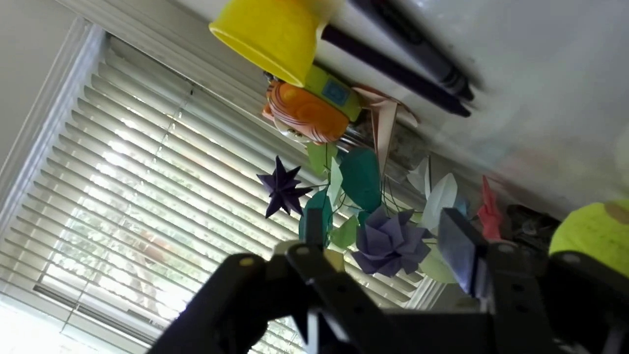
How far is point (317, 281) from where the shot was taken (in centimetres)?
9.8

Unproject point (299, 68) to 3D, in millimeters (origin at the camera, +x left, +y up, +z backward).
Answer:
(9, 59, -190)

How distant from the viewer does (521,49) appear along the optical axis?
0.110m

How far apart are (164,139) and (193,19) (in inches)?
6.71

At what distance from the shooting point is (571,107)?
129mm

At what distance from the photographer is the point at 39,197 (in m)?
0.518

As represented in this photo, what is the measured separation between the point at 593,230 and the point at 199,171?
47.5 centimetres

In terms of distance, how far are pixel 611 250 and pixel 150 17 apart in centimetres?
51.9

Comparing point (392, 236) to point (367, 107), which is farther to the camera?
point (367, 107)

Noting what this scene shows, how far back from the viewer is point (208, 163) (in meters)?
0.532

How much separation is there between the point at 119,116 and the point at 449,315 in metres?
0.541

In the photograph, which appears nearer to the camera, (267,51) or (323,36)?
(267,51)

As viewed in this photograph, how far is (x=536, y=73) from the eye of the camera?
119mm

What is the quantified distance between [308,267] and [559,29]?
3.62 inches

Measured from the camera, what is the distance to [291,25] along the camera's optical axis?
0.587 ft

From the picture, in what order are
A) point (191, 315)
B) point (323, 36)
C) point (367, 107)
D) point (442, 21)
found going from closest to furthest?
point (191, 315)
point (442, 21)
point (323, 36)
point (367, 107)

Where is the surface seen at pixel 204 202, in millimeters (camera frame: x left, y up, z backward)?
(170, -35, -543)

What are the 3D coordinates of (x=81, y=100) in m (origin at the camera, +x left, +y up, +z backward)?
(0.328, 0.111, -0.503)

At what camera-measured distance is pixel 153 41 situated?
46.8cm

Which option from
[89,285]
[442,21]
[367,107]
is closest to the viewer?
[442,21]

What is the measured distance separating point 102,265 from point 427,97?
55.5 centimetres

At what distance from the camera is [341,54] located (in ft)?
0.825

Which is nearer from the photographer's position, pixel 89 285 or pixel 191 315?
pixel 191 315
